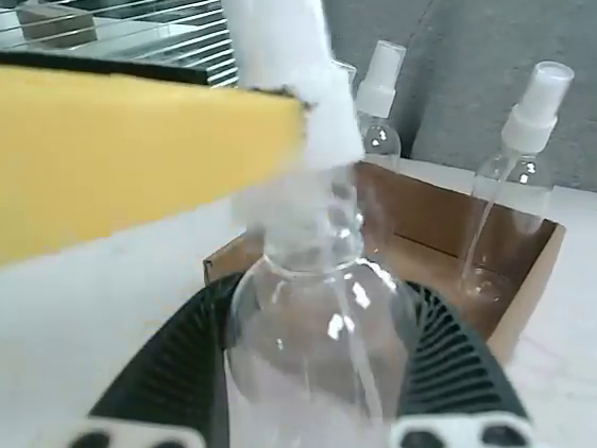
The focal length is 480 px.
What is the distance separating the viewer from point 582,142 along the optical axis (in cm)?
43.2

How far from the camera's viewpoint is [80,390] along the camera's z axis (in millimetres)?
280

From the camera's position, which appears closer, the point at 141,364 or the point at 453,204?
the point at 141,364

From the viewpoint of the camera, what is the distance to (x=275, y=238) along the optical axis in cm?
10.4

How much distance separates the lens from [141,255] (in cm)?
39.7

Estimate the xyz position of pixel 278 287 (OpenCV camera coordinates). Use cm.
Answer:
(-0.4, 1.4, 10.8)

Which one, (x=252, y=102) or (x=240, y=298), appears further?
(x=240, y=298)

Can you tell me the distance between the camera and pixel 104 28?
937mm

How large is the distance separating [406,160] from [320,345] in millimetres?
448

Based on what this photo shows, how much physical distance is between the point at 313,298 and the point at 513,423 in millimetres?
46

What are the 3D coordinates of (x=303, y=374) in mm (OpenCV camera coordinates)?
(1, 34, 109)

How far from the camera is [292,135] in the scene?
0.090 meters

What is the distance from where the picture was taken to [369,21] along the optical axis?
0.468m

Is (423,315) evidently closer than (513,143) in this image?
Yes

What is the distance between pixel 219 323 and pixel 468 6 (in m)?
0.402

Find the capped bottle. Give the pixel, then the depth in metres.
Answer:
(314, 337), 0.106 metres

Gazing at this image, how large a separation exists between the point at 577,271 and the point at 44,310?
15.16 inches

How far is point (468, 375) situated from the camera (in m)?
0.089
